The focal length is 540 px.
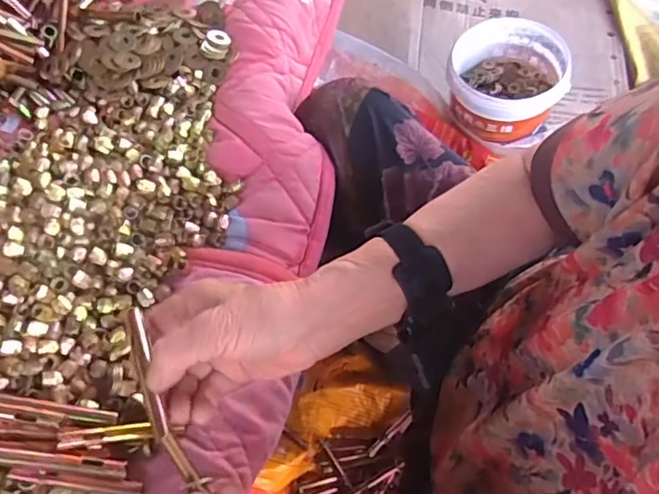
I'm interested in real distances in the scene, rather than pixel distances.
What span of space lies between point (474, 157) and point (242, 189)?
67.2 cm

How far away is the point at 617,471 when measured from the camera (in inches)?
11.50

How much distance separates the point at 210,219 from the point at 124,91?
16.6 centimetres

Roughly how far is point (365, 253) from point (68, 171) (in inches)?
10.25

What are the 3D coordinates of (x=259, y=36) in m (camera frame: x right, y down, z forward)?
(-0.073, -0.220, 0.567)

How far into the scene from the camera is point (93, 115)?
1.712 feet

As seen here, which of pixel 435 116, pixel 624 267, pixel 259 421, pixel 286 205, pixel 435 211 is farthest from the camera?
pixel 435 116

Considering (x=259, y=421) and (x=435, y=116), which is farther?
(x=435, y=116)

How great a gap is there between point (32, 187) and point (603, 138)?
0.413 metres

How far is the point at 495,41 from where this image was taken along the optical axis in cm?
109.1

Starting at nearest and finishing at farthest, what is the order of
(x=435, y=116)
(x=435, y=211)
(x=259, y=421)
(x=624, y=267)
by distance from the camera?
(x=624, y=267) → (x=435, y=211) → (x=259, y=421) → (x=435, y=116)

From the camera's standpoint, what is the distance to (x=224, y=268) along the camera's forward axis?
1.495 feet

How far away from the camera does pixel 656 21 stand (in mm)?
1332

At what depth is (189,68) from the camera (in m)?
0.547

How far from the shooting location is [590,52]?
1261 mm

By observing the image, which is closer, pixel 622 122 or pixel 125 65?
pixel 622 122

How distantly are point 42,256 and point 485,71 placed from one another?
3.135 feet

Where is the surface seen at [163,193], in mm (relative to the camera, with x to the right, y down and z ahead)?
(-142, -46, 466)

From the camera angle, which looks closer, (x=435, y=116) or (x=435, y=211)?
(x=435, y=211)

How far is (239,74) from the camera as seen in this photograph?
1.781ft

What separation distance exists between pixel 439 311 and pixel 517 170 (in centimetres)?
11.6

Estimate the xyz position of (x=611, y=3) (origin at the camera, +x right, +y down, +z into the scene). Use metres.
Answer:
(0.695, -0.602, 1.338)

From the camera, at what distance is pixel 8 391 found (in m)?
0.386
